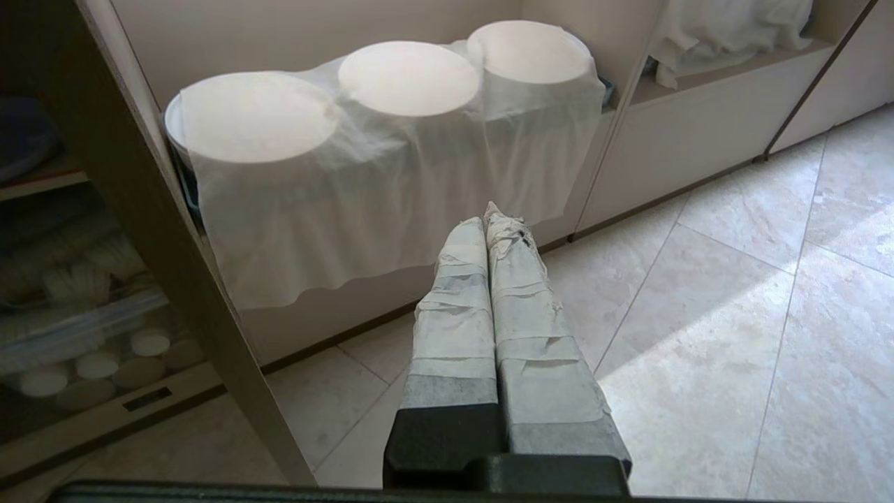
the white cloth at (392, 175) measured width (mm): 443
